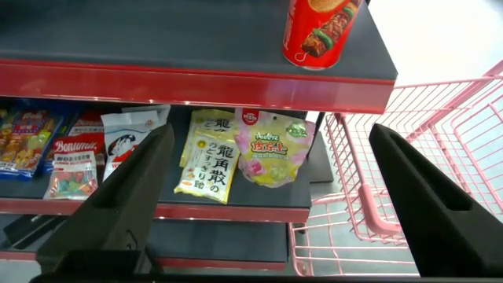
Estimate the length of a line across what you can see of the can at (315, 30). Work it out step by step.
Actual size ≈ 6.0 cm
Edge pixels: (286, 26), (347, 36)
Size in pixels = √((347 − 286)² + (36 − 26)²) = 62 px
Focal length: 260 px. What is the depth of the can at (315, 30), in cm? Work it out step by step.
Distance = focal length × actual size / size in pixels = 260 × 6.0 / 62 = 25.2 cm
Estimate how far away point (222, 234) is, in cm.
98.3
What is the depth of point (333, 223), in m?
1.07
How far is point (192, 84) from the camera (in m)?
0.28
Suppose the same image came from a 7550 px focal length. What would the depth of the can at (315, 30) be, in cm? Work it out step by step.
Distance = focal length × actual size / size in pixels = 7550 × 6.0 / 62 = 730.6 cm
